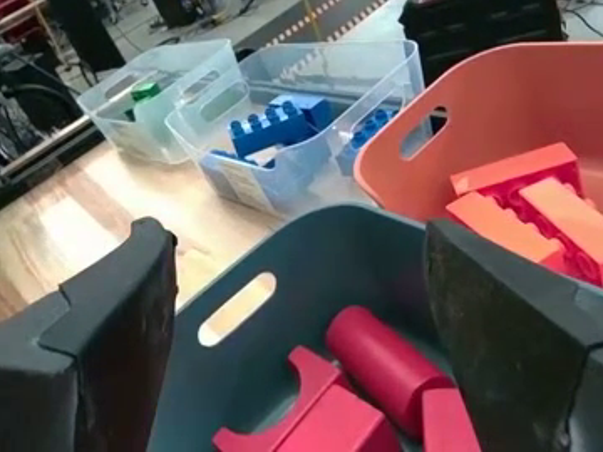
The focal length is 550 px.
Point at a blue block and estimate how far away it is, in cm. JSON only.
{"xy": [273, 128], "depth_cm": 45.9}
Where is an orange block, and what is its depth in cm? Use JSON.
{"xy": [474, 210], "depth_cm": 27.9}
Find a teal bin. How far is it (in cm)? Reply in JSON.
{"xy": [231, 379], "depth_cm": 26.5}
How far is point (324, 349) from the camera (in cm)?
28.5
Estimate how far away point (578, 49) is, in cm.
29.5
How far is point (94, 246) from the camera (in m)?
0.514
